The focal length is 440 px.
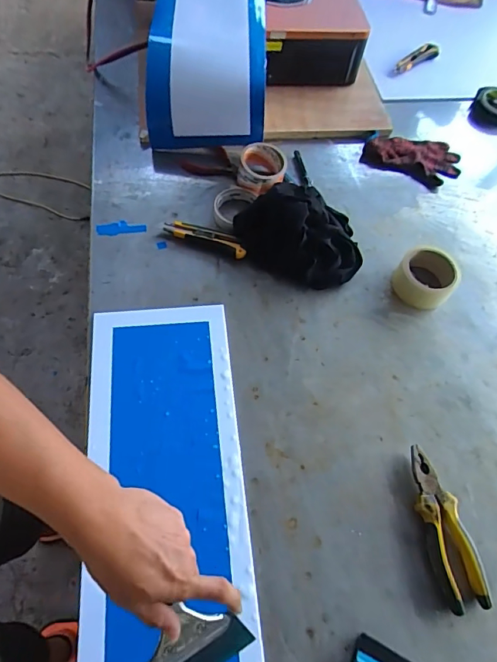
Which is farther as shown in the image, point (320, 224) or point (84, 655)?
point (320, 224)

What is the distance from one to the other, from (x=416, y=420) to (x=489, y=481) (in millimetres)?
121

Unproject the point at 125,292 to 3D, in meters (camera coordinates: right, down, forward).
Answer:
(-0.199, -0.063, 0.706)

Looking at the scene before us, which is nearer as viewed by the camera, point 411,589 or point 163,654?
point 163,654

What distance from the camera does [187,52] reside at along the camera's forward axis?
922mm

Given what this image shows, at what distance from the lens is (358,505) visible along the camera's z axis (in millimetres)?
570

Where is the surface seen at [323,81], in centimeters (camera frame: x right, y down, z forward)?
(16.3, -54.4, 95.1)

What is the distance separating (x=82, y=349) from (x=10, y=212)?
2.364 ft

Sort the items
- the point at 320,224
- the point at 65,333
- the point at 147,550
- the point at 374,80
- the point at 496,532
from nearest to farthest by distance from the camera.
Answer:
the point at 147,550
the point at 496,532
the point at 320,224
the point at 374,80
the point at 65,333

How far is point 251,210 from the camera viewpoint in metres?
0.75

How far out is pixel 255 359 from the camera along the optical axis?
2.169ft

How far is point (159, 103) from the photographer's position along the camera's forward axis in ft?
2.82

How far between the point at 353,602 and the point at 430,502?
15.4 cm

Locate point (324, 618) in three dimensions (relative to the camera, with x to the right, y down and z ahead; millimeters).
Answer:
(89, 336, 509)

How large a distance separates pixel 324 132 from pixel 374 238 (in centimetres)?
27.7

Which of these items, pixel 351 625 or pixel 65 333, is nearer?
pixel 351 625

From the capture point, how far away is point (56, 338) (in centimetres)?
145.6

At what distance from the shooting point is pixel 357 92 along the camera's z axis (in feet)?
3.10

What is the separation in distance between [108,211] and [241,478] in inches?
20.40

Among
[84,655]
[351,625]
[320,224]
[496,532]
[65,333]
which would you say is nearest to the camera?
[84,655]

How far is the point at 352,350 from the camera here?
679 mm

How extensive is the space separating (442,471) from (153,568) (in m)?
0.41

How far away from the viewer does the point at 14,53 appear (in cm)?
210.4
